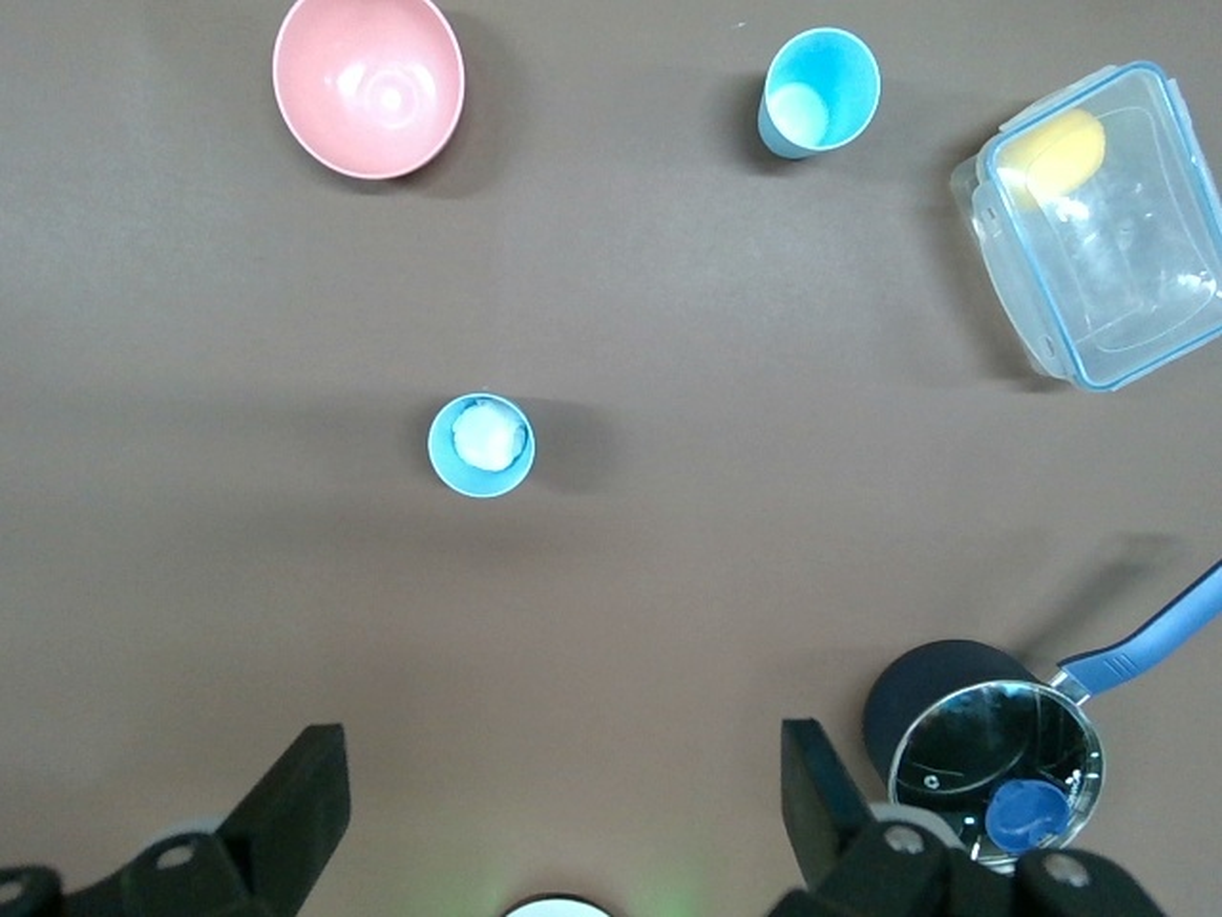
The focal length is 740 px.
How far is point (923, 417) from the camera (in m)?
0.61
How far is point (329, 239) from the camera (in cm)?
58.4
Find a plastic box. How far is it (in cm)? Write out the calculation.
Position in the image: (1089, 201)
Edges: (1046, 100), (1165, 362)
Apparent size = sqrt((1165 - 1046)^2 + (362 - 100)^2) = 288 px
Actual size ≈ 20.9 cm
Distance = focal length * actual size / apparent size = 740 * 20.9 / 288 = 53.7 cm
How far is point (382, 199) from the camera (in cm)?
57.8
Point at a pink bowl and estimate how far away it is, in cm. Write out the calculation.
Position in the image: (367, 71)
Edges: (275, 89), (463, 89)
Apparent size = 463 - 275 = 188 px
Actual size ≈ 13.1 cm
Distance = focal length * actual size / apparent size = 740 * 13.1 / 188 = 51.6 cm
